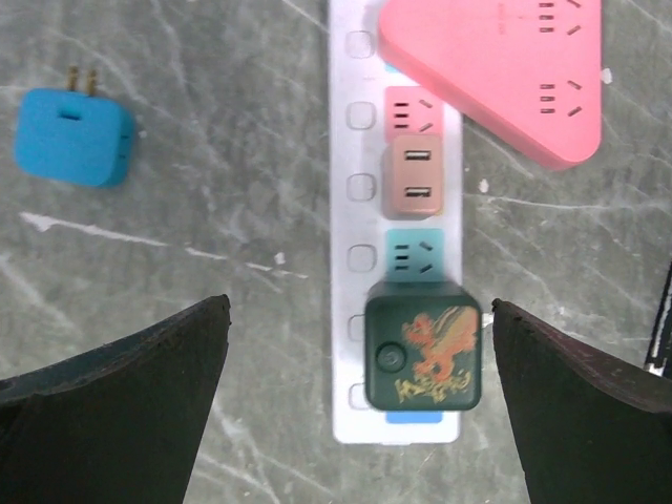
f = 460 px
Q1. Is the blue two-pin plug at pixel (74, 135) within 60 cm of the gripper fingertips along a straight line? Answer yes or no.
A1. yes

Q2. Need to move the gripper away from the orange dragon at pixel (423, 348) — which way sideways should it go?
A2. left

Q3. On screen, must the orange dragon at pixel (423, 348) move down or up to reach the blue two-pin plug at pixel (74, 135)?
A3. up

